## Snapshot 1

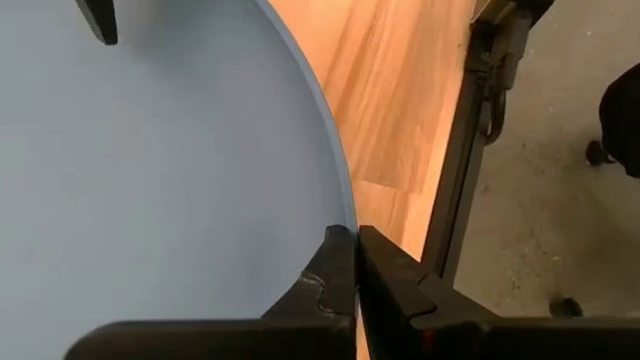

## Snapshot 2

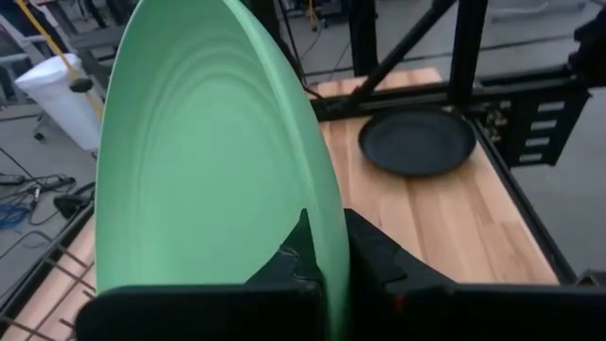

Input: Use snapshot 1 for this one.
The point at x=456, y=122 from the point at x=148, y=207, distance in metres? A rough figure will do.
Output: 0.17m
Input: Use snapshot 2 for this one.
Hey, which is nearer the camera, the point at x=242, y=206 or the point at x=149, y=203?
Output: the point at x=242, y=206
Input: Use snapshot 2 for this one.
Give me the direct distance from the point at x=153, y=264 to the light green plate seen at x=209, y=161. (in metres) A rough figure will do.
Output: 0.09m
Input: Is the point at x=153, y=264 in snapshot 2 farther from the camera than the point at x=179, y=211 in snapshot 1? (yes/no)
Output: yes
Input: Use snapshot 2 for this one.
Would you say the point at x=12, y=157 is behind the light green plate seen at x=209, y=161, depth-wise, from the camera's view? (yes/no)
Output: yes
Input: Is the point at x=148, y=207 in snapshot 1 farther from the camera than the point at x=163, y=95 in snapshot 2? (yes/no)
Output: no
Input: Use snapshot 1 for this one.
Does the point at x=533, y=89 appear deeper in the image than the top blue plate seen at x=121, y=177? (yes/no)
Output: yes
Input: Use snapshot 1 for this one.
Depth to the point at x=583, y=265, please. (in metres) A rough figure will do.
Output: 0.94m
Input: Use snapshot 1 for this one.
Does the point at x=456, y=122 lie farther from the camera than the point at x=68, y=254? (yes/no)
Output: yes
